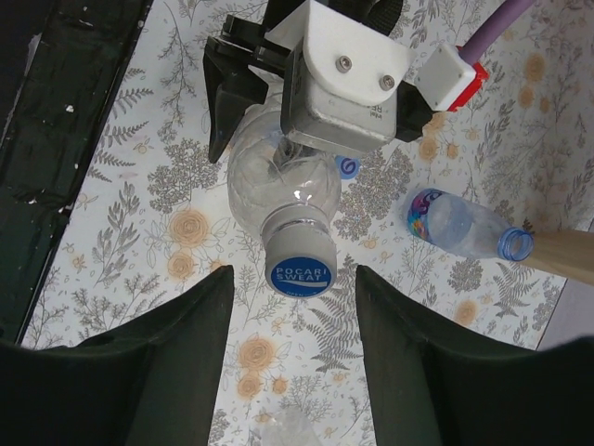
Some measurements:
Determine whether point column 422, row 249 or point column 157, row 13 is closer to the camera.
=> point column 157, row 13
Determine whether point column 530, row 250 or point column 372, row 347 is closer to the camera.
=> point column 372, row 347
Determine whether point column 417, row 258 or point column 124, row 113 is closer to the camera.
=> point column 124, row 113
